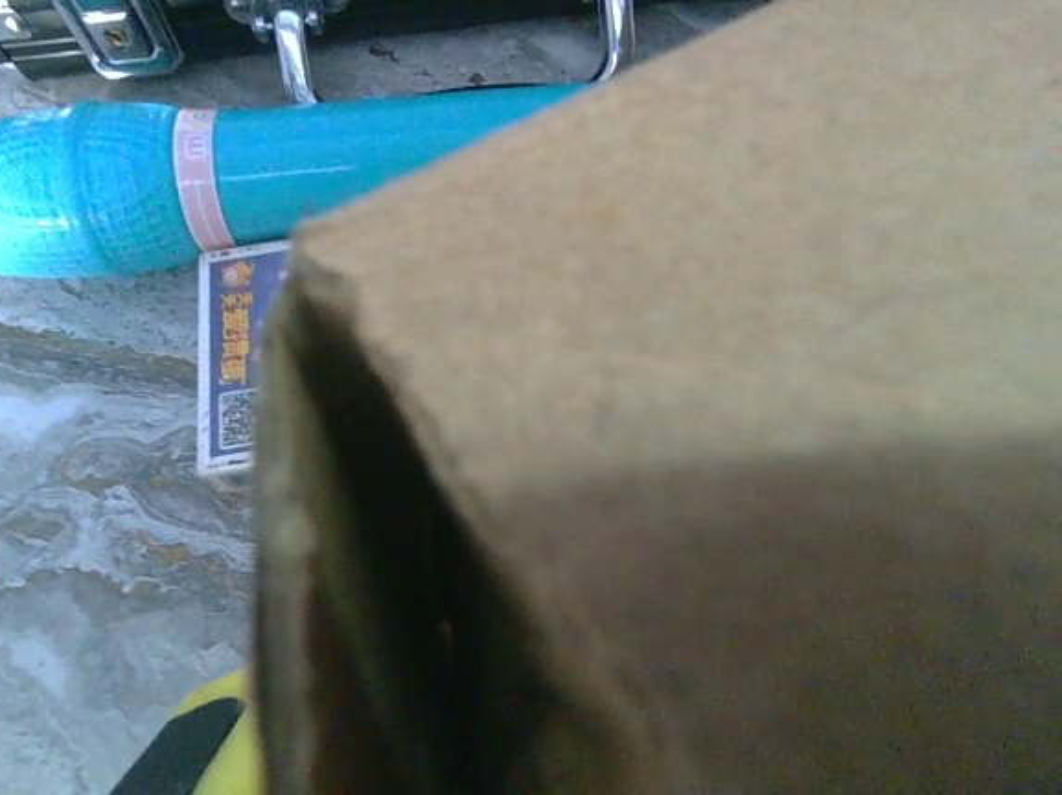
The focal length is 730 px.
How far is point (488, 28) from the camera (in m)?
0.240
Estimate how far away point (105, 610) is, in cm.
16.8
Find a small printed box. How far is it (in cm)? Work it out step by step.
Position in the image: (242, 278)
Endpoints: (226, 486), (244, 248)
Span in pixels = sqrt((244 - 226)^2 + (486 - 248)^2) = 239 px
Actual span: about 6.1 cm
Depth = focal length * actual span / span in pixels = 730 * 6.1 / 239 = 18.6 cm
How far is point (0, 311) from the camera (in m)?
0.202
